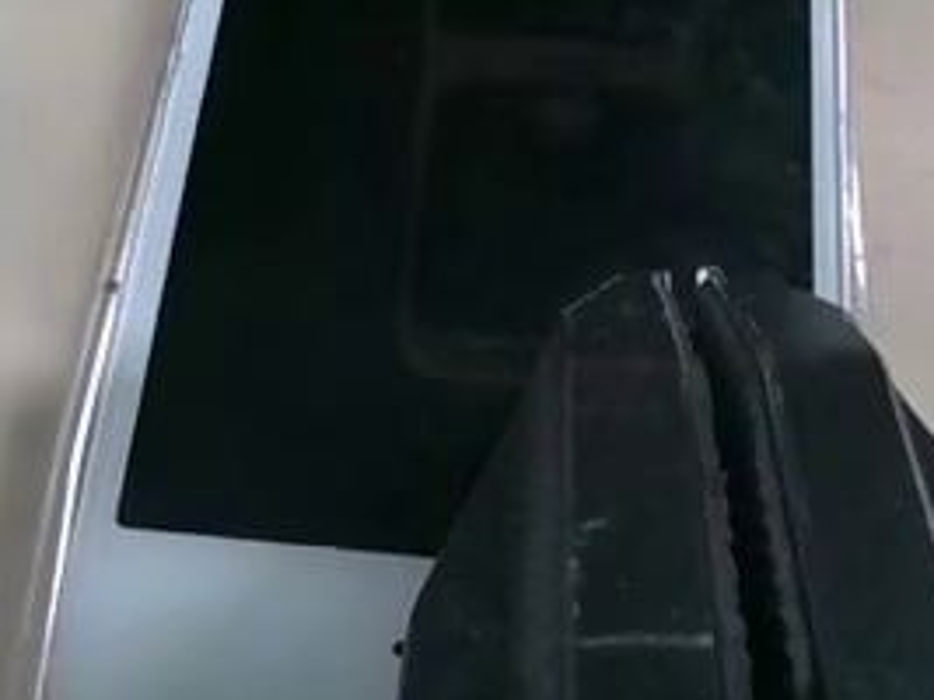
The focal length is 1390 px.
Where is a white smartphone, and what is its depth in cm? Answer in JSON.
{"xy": [508, 54], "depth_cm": 11.3}
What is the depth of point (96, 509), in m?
0.092
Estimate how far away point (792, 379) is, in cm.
7.7
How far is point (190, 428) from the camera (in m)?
0.096
